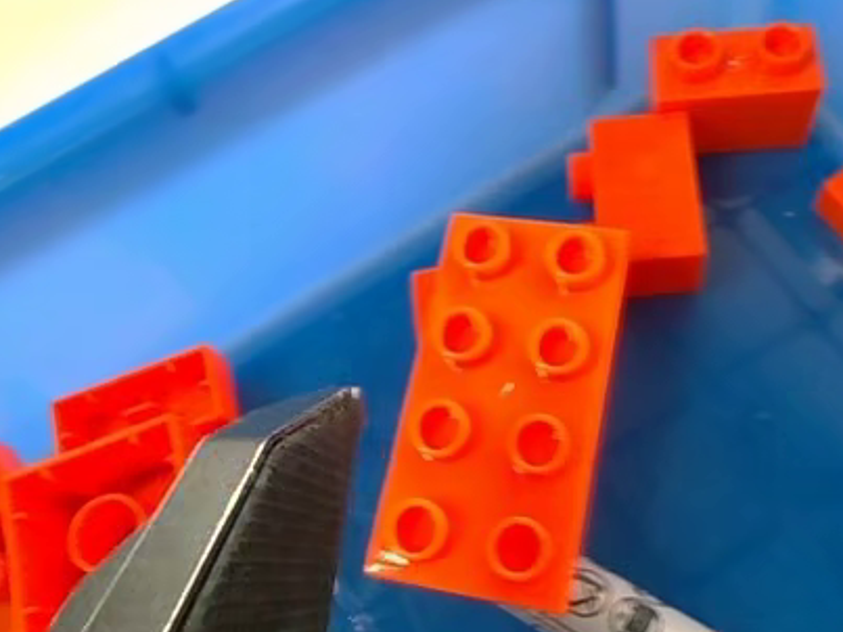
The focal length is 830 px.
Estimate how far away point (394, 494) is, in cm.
12.5
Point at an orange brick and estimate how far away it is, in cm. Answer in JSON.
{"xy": [498, 400], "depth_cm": 12.9}
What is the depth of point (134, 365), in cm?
15.0
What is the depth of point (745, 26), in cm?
16.8
